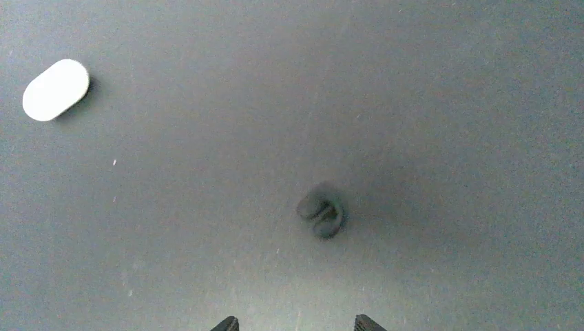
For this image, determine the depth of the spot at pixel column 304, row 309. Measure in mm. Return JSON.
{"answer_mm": 164}
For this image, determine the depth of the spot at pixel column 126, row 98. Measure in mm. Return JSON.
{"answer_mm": 258}
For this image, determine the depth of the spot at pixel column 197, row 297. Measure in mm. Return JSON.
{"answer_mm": 188}
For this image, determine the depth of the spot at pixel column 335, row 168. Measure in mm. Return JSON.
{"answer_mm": 177}
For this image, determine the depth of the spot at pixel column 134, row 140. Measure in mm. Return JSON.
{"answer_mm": 242}
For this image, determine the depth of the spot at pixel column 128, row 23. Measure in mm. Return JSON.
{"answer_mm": 283}
